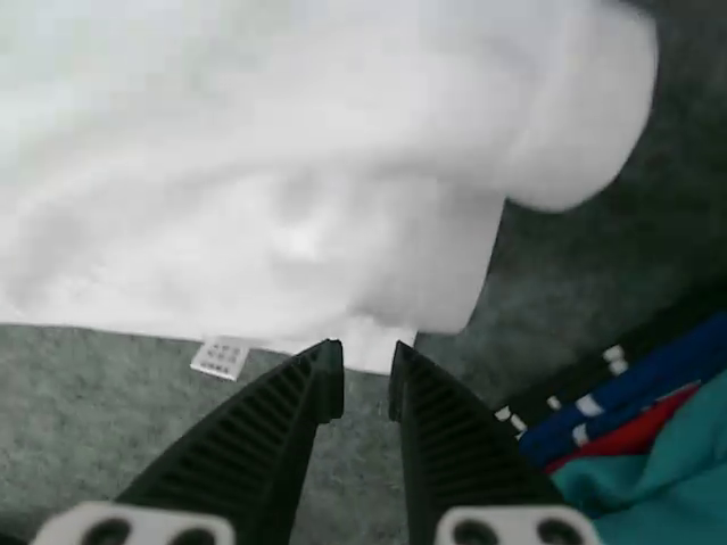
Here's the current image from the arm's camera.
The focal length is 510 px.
Could you check which is nearer to the camera, the spot at (187, 27) or the spot at (104, 176)? spot at (187, 27)
Could you check which is nearer to the camera, the small tag at (219, 357) or the white shirt at (283, 171)? white shirt
Could you check which is nearer to the camera, the spot at (423, 453) or the spot at (83, 296)? spot at (423, 453)
Could you check which is nearer to the camera, the spot at (591, 121) or the spot at (370, 224)? spot at (591, 121)
depth of the spot at (378, 529)
Use cm. 22.4
What's the 3D distance the spot at (378, 529) to the small tag at (219, 357) (cm)? 11.7
